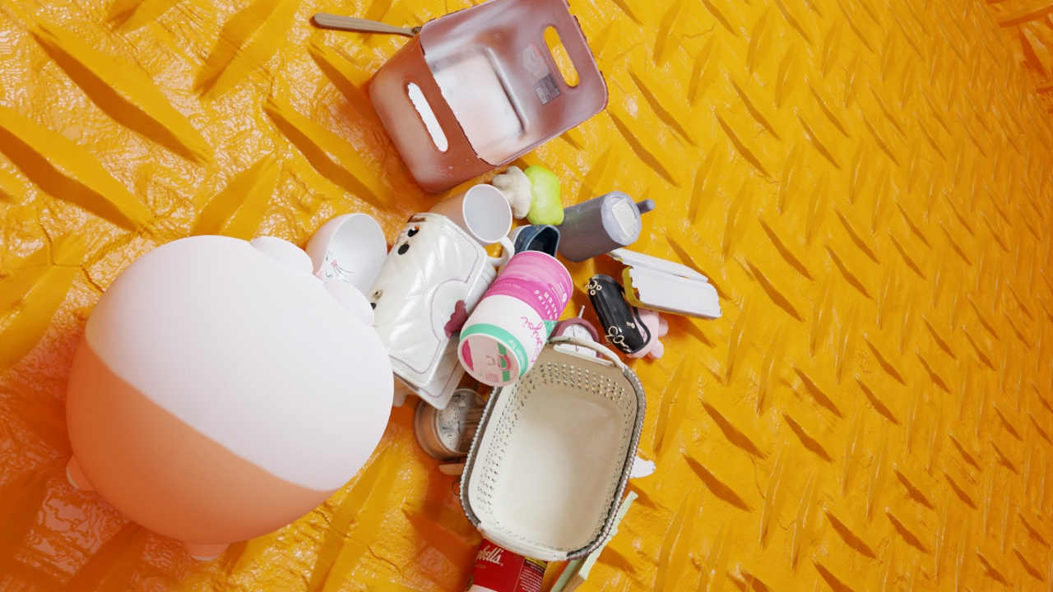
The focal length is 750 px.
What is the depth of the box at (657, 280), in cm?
116.5
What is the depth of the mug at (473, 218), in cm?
96.0
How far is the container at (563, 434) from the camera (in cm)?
90.2
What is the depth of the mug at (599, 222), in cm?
109.7
